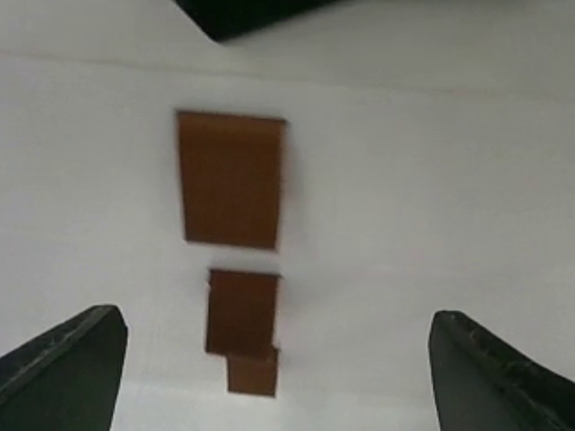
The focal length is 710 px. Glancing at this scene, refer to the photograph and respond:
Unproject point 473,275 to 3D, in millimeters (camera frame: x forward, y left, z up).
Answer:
(185, -49, -16)

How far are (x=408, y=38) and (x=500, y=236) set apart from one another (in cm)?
7.4

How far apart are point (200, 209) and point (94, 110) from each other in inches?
1.20

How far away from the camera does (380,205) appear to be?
0.156 meters

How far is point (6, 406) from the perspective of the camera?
0.094m

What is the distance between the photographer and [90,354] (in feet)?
0.424

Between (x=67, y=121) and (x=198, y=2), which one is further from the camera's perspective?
(x=67, y=121)

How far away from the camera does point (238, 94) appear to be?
4.84 inches

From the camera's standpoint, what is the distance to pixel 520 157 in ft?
0.439

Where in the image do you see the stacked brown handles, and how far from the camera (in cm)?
[232,176], 14.0 cm

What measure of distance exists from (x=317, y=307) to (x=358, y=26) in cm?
12.8

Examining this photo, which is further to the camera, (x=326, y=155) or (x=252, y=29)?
(x=326, y=155)

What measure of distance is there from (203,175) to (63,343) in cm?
4.2

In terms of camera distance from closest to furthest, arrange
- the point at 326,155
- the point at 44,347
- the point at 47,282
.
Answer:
the point at 44,347 < the point at 326,155 < the point at 47,282

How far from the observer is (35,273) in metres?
0.214

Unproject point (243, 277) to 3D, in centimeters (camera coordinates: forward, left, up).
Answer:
(19.7, 1.2, -1.7)

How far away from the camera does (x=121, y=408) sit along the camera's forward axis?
0.311 metres

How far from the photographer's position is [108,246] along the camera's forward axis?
0.623ft
